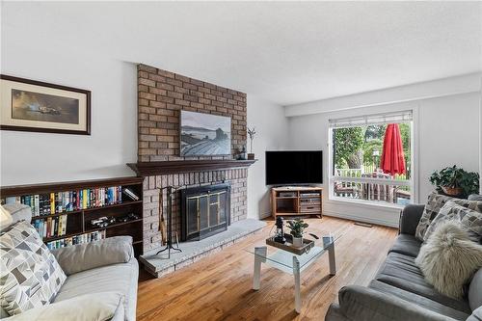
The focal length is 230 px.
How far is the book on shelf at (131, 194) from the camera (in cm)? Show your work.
Edges: (123, 187), (137, 200)
Physical size ≈ 21.1 cm
Size in the image = √((137 - 123)² + (200 - 187)²) = 19 px
Depth = focal length · physical size / size in the image = 230 · 21.1 / 19 = 255.4 cm
